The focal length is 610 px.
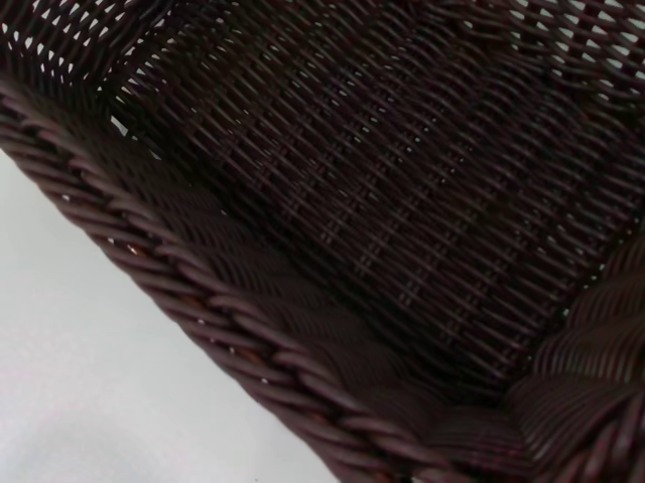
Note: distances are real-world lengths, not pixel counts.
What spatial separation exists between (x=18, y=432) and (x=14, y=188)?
12.2 cm

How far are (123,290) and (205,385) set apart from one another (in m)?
0.063

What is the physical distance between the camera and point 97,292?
0.293m

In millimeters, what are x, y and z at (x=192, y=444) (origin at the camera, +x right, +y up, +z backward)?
(-58, -87, -264)

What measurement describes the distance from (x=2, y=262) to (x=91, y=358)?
71 mm

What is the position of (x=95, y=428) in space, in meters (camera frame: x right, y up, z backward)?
(-0.103, -0.082, -0.272)

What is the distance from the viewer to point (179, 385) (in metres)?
0.273

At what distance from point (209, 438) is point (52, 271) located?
11.4 cm

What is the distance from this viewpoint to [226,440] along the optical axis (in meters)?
0.262

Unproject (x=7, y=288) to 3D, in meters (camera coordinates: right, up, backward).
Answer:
(-0.157, -0.022, -0.300)

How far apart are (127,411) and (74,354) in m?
0.039

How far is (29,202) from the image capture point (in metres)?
0.313

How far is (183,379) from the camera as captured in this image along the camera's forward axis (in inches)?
10.77

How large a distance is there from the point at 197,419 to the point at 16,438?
0.275ft

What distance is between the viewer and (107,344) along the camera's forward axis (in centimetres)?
28.4

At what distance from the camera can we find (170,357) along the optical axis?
0.278m

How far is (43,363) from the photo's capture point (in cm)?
28.6

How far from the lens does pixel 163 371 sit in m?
0.276
